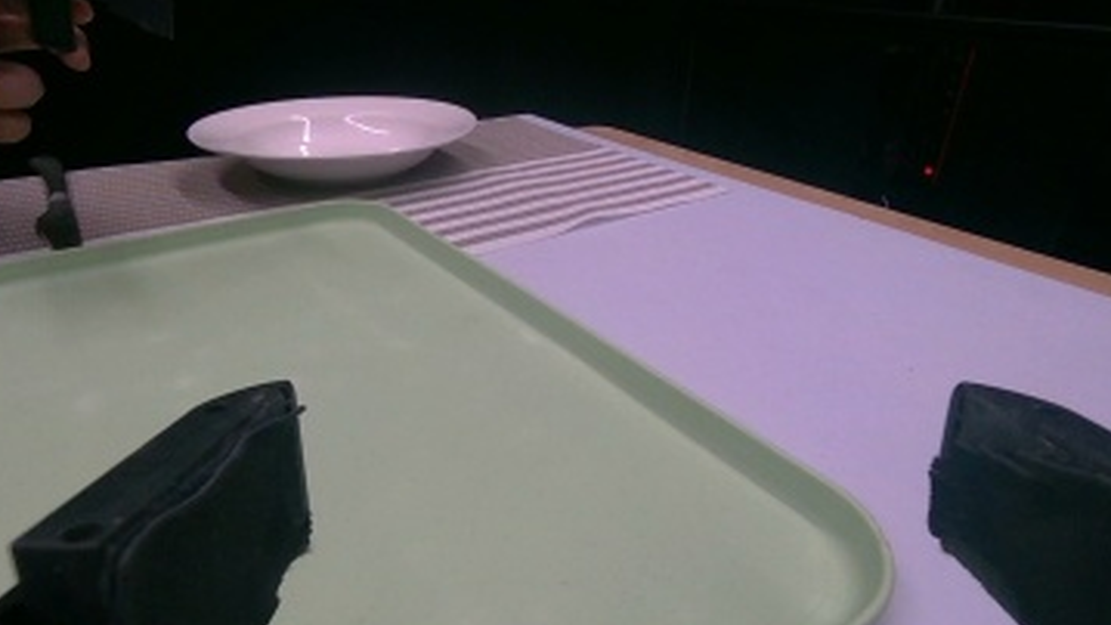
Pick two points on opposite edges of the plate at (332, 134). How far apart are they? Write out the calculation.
Actual span: about 19.3 cm
Edges: (190, 139), (456, 139)
Span in the image = 456 - 190 = 266 px
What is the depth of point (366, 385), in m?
0.264
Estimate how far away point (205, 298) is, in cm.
32.6
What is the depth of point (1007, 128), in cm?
133.0
